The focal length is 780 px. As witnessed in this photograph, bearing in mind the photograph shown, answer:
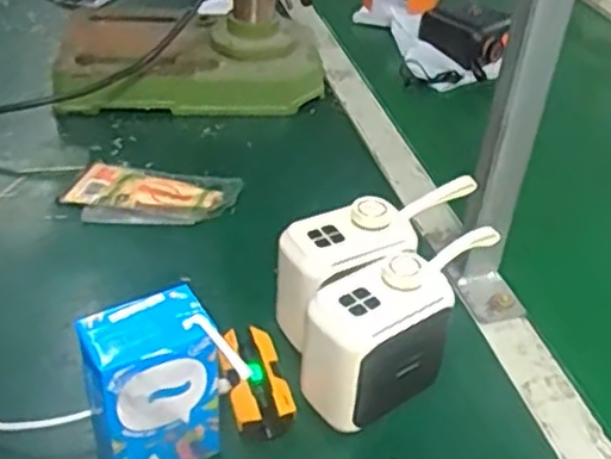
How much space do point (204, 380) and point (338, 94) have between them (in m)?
0.494

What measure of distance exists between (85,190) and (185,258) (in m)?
0.118

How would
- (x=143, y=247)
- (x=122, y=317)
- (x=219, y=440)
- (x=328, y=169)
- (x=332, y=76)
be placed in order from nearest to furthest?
(x=122, y=317) → (x=219, y=440) → (x=143, y=247) → (x=328, y=169) → (x=332, y=76)

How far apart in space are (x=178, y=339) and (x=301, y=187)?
345mm

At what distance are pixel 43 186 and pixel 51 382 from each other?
18.0 centimetres

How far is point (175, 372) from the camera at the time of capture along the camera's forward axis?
0.423 m

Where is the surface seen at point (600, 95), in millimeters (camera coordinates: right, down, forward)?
(455, -206, 1206)

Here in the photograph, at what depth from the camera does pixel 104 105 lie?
81.8cm

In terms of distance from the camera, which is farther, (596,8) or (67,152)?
(596,8)

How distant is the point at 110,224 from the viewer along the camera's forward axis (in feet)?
2.213

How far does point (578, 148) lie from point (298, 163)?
62.5 cm

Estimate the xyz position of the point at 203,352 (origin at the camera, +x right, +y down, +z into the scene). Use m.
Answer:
(-0.055, 0.066, 0.425)

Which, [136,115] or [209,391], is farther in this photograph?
[136,115]

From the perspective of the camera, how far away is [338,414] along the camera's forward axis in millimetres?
485

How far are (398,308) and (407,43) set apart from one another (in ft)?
1.798

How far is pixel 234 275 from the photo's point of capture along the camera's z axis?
0.660 m

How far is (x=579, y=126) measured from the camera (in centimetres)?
122.1

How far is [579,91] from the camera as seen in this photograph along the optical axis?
122.3 centimetres

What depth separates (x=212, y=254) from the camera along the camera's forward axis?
665mm

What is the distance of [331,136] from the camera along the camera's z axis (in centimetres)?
80.2

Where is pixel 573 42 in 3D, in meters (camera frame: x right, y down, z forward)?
(0.412, -0.288, 1.202)

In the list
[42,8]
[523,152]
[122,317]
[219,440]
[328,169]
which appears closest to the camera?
[122,317]

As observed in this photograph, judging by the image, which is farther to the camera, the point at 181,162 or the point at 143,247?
the point at 181,162
